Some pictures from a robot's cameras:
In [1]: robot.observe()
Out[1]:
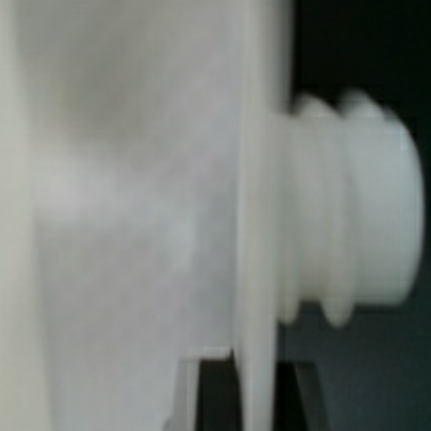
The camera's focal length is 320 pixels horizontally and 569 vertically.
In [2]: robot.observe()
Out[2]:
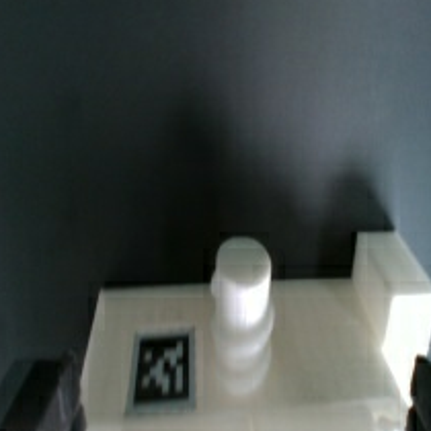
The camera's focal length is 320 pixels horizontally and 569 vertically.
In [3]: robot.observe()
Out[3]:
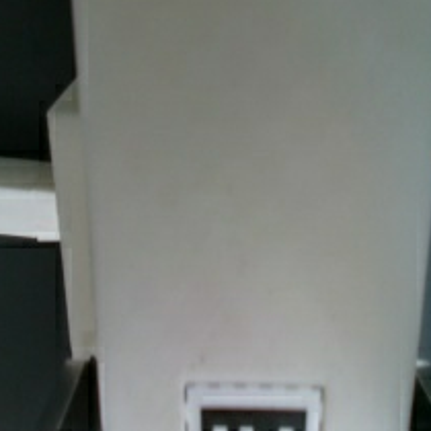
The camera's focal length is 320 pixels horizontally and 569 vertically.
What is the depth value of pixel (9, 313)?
26.7 centimeters.

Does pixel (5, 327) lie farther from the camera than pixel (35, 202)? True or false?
True.

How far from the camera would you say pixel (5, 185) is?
21.9 centimeters.

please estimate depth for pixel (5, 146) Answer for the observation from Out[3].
23.6 centimeters.

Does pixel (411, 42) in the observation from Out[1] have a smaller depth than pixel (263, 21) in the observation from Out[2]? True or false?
True.

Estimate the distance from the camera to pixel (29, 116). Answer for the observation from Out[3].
23.2 centimeters.

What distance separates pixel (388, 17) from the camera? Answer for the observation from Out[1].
8.6 centimeters.

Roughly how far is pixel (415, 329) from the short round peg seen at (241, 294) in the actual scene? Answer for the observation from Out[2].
7.9 centimeters.

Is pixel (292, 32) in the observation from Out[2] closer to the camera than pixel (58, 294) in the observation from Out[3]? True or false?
True.

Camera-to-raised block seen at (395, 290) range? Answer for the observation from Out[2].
13.0 centimeters.

